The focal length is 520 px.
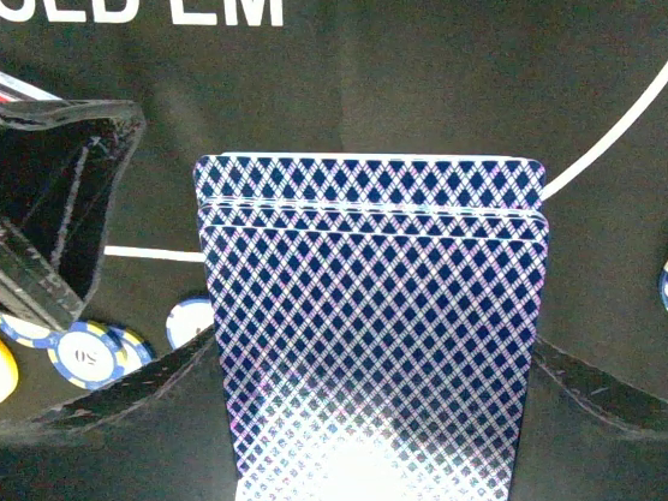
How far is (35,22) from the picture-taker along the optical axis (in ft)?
0.668

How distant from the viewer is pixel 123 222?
0.232m

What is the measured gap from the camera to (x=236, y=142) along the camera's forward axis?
0.681 ft

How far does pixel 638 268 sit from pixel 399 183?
151mm

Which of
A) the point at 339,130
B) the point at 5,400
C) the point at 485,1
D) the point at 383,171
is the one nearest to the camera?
the point at 383,171

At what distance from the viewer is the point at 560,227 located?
0.642ft

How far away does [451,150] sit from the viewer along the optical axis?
0.192 metres

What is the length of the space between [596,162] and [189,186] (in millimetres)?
160

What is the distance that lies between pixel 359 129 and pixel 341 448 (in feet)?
0.404

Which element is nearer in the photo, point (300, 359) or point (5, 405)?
point (300, 359)

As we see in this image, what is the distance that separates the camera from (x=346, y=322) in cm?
10.0

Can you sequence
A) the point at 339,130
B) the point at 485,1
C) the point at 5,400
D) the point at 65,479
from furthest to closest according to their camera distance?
the point at 5,400
the point at 339,130
the point at 485,1
the point at 65,479

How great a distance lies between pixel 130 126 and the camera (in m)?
0.189

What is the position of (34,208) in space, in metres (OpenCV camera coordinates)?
(-0.086, -0.012, 0.154)

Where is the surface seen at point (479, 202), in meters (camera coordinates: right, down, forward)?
(0.026, -0.008, 0.090)

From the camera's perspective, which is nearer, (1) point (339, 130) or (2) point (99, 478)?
(2) point (99, 478)

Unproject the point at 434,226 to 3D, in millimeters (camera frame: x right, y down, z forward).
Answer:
(18, -4, 92)

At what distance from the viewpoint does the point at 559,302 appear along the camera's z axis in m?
0.207

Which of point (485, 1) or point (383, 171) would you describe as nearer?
point (383, 171)

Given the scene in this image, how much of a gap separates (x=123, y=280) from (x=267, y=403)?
0.518 feet

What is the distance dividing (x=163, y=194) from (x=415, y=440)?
158mm

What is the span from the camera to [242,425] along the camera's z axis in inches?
4.52

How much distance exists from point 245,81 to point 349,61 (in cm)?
4.0
